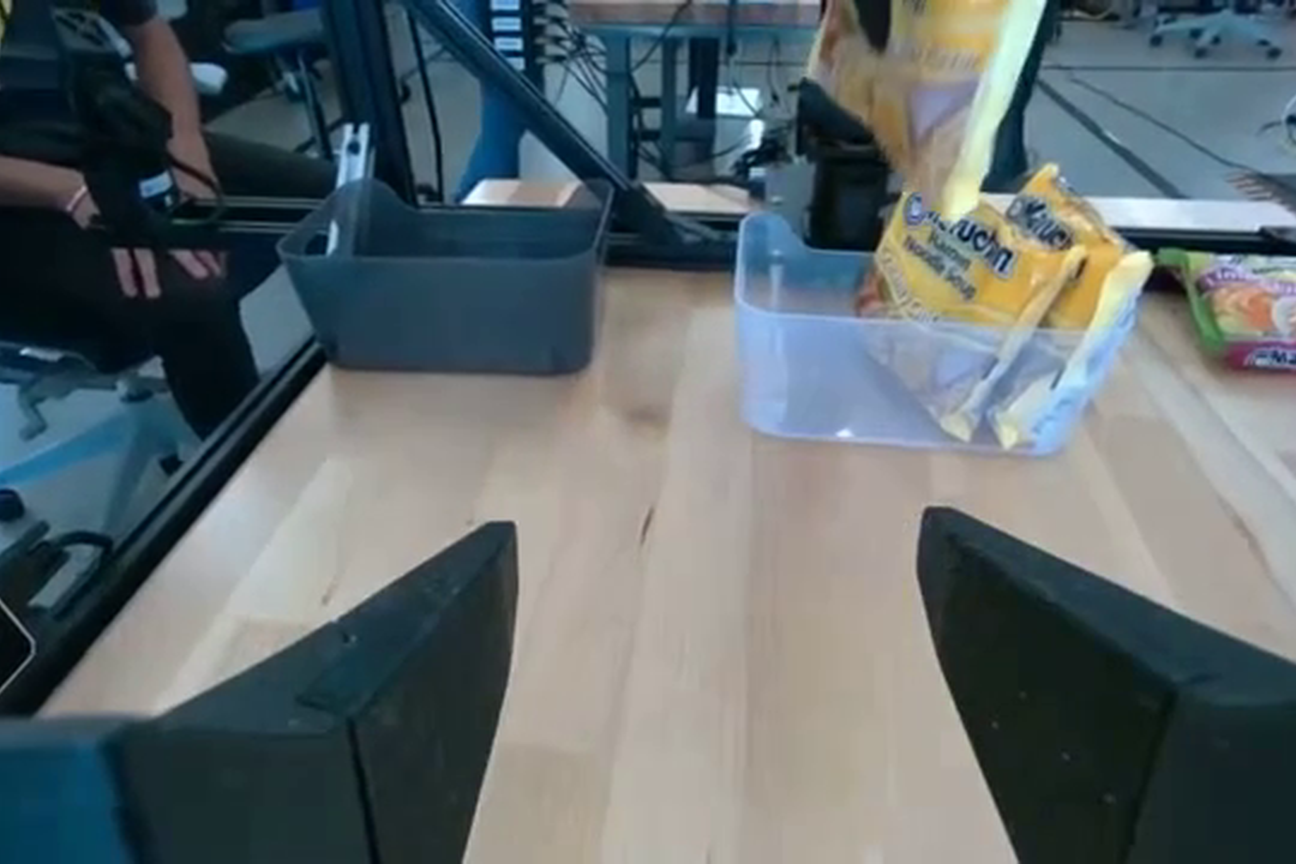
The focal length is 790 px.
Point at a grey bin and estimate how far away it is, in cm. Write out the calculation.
Position in the image: (454, 289)
Edge pixels: (288, 275), (598, 279)
Span in pixels = sqrt((598 - 288)^2 + (279 - 275)^2) = 310 px
True span ≈ 18.4 cm
Depth = focal length * true span / span in pixels = 790 * 18.4 / 310 = 46.9 cm
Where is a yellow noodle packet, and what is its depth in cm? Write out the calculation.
Position in the image: (966, 277)
Edge pixels: (900, 375), (1000, 214)
Span in pixels = sqrt((1000 - 900)^2 + (375 - 214)^2) = 190 px
True span ≈ 9.0 cm
Depth = focal length * true span / span in pixels = 790 * 9.0 / 190 = 37.4 cm
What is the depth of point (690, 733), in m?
0.293
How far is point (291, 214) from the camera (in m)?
0.672
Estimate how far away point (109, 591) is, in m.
0.349
